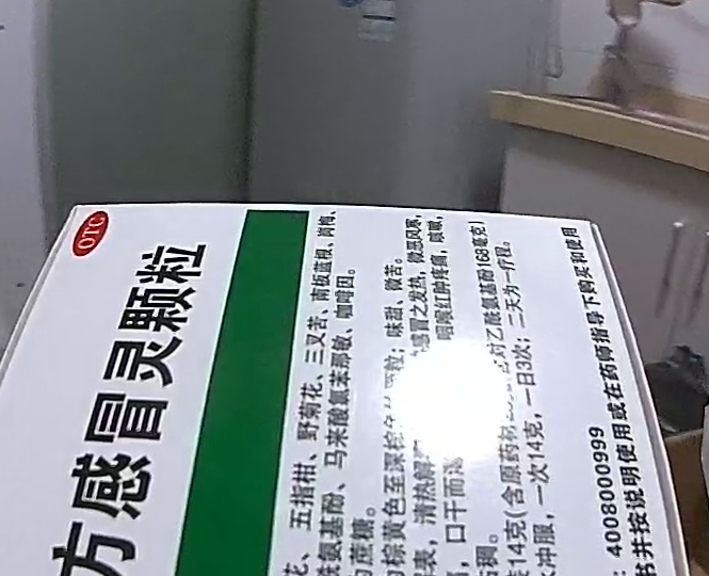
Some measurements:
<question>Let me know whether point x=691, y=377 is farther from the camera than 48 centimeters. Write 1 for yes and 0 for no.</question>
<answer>1</answer>
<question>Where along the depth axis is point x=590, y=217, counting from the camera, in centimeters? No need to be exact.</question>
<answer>100</answer>
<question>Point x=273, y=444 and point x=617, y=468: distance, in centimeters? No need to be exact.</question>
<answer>4</answer>
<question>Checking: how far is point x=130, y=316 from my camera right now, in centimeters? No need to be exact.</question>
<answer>8</answer>
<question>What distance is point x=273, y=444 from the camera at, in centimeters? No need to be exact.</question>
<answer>7</answer>
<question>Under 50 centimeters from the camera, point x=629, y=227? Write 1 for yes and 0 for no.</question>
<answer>0</answer>
